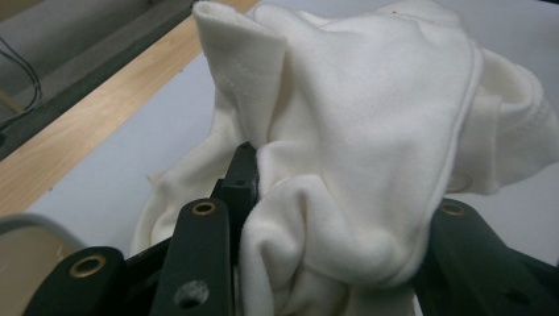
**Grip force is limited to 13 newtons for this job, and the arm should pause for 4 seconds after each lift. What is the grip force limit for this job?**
The grip force limit is 13 newtons.

**Tell me how much more distant the spot at 48,179 is than the spot at 435,58.**
24.9 centimetres

**I'm trying to tell which is farther from the camera, the spot at 539,217 or the cloth near 368,132.**
the spot at 539,217

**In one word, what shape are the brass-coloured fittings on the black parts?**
Round

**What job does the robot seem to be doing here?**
Picking up or handling fabric

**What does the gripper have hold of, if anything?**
It is holding a bunched-up piece of cream-white fabric.

**What's the distance to the spot at 286,49 from the camera position?**
7.5 centimetres

